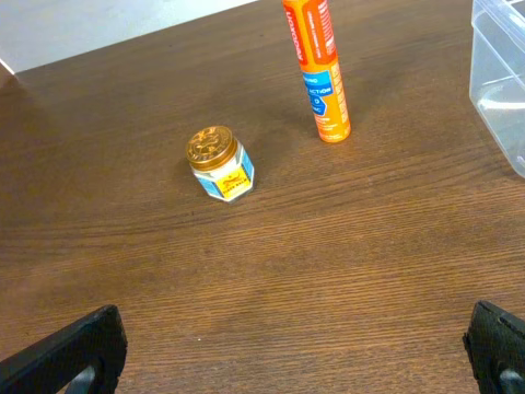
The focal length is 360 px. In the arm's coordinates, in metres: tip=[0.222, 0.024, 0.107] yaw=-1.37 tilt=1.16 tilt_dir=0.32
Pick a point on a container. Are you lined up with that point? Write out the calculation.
Container: pixel (322, 67)
Spot straight below the gripper: below the picture
Gap right in the picture: about 0.003 m
Gap up in the picture: about 0.196 m
Picture right, in the arm's axes = (cos(yaw), sin(yaw)) = (cos(-1.37), sin(-1.37)) = (0.199, -0.980)
Picture up, in the arm's axes = (-sin(yaw), cos(yaw)) = (0.980, 0.199)
Move = gap right * picture right + gap up * picture up = 0.003 * (0.199, -0.980) + 0.196 * (0.980, 0.199) = (0.193, 0.036) m
Target = tip + move = (0.222, 0.024) + (0.193, 0.036) = (0.415, 0.060) m
Distance to move = sqrt(0.193^2 + 0.036^2) = 0.196 m
Lined up (within 0.02 m)? 0.196 >= 0.02, so no
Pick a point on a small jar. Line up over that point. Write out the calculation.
Small jar: pixel (217, 154)
Spot straight below the gripper: below the picture
Gap right in the picture: about -0.082 m
Gap up in the picture: about 0.155 m
Picture right, in the arm's axes = (cos(yaw), sin(yaw)) = (cos(-1.37), sin(-1.37)) = (0.199, -0.980)
Picture up, in the arm's axes = (-sin(yaw), cos(yaw)) = (0.980, 0.199)
Move = gap right * picture right + gap up * picture up = -0.082 * (0.199, -0.980) + 0.155 * (0.980, 0.199) = (0.136, 0.111) m
Target = tip + move = (0.222, 0.024) + (0.136, 0.111) = (0.358, 0.135) m
Distance to move = sqrt(0.136^2 + 0.111^2) = 0.176 m
Lined up to begin with (within 0.02 m)? 0.176 >= 0.02, so no
